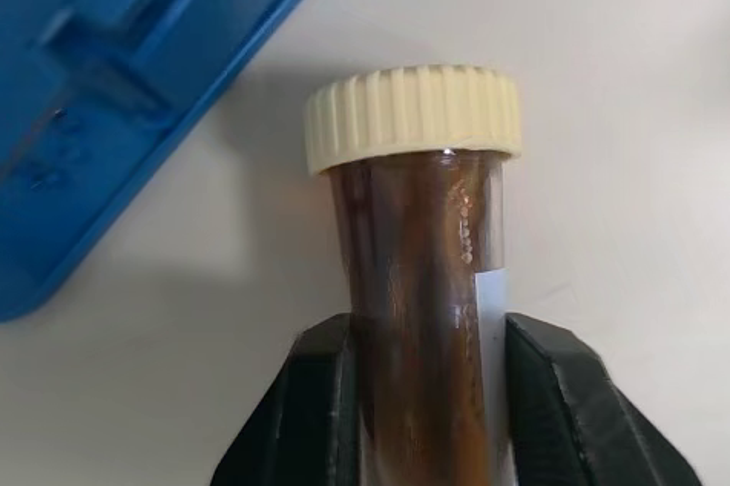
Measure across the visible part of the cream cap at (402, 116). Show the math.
True size ≈ 3.1 cm
Edges: (303, 125), (519, 107)
Apparent size = √((519 - 303)² + (125 - 107)²) = 217 px
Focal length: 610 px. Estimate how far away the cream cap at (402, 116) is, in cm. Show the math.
Distance from the camera = focal length × true size / apparent size = 610 × 3.1 / 217 = 8.7 cm
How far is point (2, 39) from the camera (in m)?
0.069
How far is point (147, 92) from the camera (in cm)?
9.3
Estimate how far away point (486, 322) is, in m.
0.086
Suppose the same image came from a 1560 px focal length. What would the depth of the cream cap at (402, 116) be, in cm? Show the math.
Distance from the camera = focal length × true size / apparent size = 1560 × 3.1 / 217 = 22.3 cm
